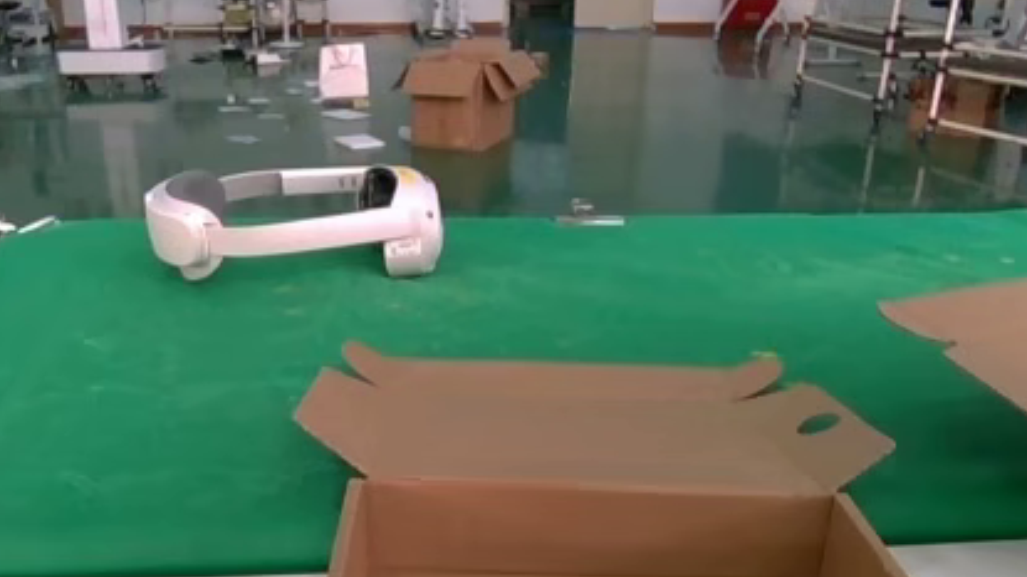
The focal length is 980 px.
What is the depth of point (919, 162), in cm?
399.6
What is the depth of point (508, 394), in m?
0.64
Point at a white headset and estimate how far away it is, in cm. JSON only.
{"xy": [397, 211], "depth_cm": 90.0}
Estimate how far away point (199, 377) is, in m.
0.72
